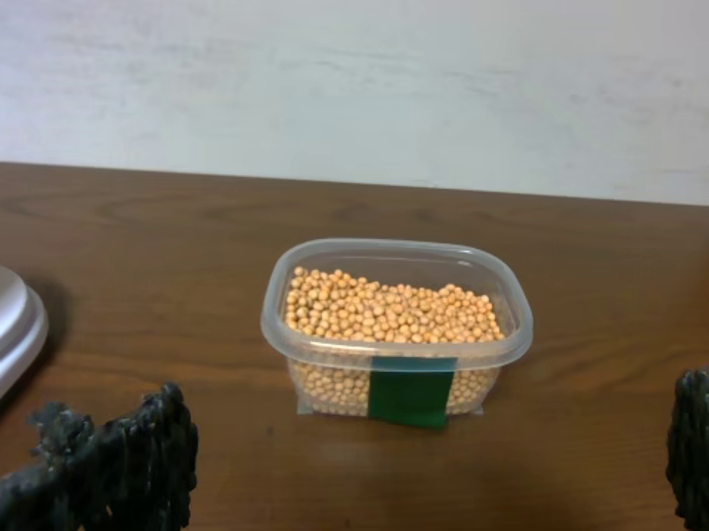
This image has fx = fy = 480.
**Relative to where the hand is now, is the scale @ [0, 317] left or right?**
Left!

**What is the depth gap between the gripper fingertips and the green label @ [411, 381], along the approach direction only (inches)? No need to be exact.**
6 in ahead.

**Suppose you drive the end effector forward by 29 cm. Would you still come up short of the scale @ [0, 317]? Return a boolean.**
false

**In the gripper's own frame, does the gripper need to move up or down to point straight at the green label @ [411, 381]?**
The gripper should go down.

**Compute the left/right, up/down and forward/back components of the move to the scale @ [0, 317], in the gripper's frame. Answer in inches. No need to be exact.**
The gripper should go 10 in to the left, 3 in down and 7 in forward.

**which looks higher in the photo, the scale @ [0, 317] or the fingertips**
In the photo, the scale @ [0, 317] appears higher than the fingertips.

